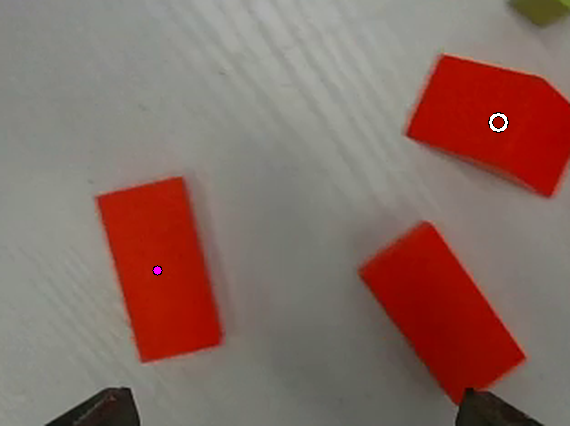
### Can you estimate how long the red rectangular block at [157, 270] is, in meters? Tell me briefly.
0.049 m.

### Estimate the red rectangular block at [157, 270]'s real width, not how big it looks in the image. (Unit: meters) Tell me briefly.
Approximately 0.025 m.

